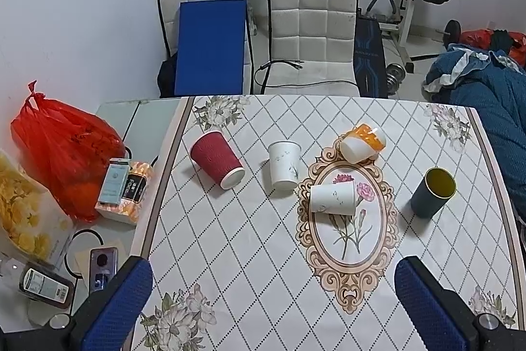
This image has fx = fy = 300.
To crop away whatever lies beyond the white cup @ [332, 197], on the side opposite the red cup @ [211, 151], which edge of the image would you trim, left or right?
right

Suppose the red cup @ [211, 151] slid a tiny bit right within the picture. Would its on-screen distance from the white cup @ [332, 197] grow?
no

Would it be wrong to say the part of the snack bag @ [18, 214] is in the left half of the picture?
no

